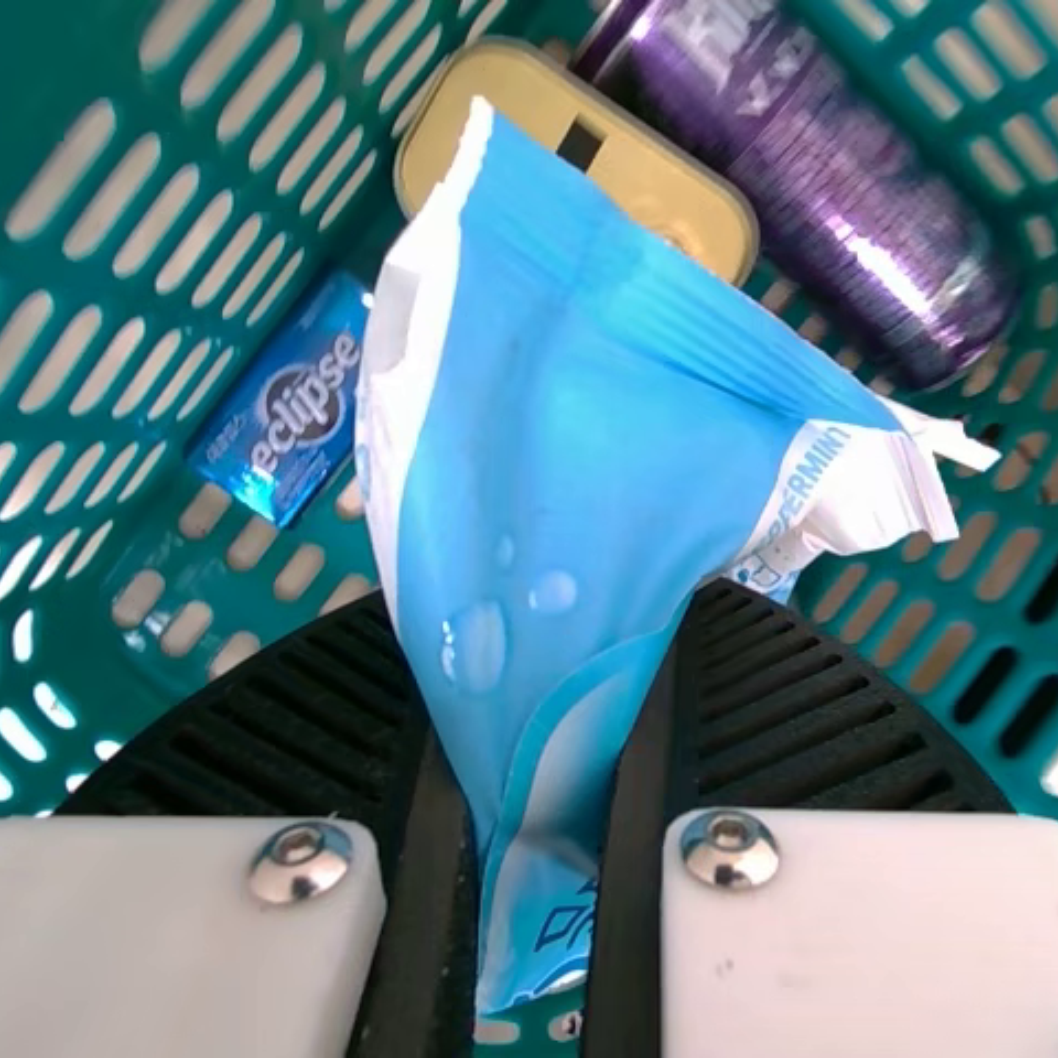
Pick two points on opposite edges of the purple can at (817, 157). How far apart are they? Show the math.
Real span ≈ 4.5 cm
Endpoints: (759, 217), (870, 104)
Span in the image = √((870 - 759)² + (217 - 104)²) = 158 px
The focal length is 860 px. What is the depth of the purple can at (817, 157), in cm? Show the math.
Depth = focal length · real span / span in the image = 860 · 4.5 / 158 = 24.5 cm
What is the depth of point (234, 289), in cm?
21.9
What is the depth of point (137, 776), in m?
0.080
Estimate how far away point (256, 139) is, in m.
0.181
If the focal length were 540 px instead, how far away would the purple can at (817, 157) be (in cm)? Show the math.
Depth = focal length · real span / span in the image = 540 · 4.5 / 158 = 15.4 cm
